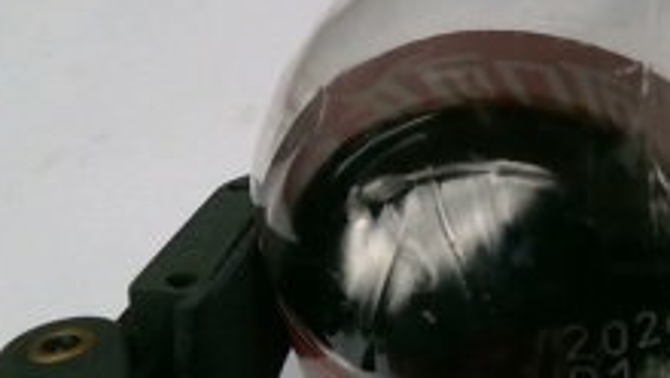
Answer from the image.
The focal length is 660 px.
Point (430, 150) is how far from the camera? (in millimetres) It's 67 mm away.
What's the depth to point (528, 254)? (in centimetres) 6.4 cm or so.
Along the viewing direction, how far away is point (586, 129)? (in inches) Point (586, 129) sits about 2.4 in away.
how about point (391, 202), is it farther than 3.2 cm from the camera yes
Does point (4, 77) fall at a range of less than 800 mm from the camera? yes
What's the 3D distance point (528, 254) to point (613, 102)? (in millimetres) Somewhere around 17 mm.
